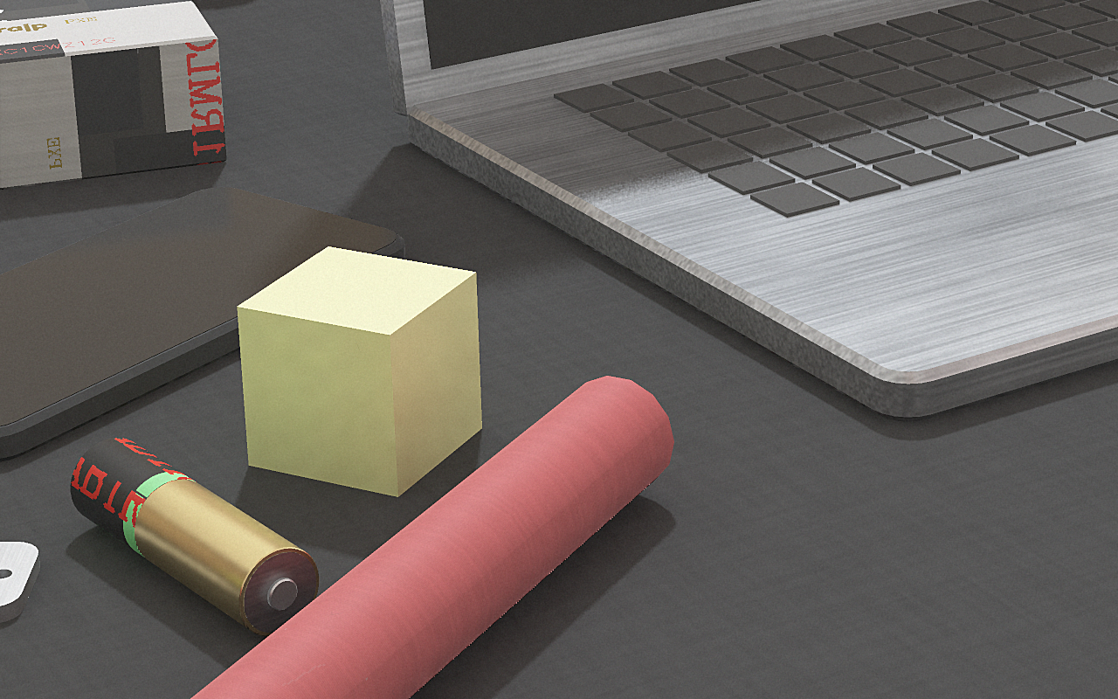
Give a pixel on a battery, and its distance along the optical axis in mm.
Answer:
[194, 535], 584 mm

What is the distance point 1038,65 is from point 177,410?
290 millimetres

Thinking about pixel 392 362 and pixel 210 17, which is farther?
pixel 210 17

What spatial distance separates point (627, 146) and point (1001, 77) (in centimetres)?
11.4

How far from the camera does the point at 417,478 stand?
0.639 m

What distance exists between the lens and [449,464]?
2.120 feet

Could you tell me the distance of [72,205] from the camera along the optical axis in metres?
0.795

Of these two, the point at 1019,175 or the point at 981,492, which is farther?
the point at 1019,175

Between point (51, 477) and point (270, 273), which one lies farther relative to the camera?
point (270, 273)

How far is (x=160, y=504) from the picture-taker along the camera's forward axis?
0.595 meters

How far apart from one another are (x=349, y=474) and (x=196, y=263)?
117 mm

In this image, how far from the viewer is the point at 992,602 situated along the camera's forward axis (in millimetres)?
584

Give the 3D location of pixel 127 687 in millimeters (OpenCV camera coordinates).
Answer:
(-81, 63, 562)

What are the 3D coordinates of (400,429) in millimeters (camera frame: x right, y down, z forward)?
(-33, 17, 628)

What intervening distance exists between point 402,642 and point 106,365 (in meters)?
0.167

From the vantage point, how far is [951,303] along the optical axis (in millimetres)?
690

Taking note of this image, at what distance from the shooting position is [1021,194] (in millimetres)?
752

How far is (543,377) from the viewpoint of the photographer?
2.252 ft
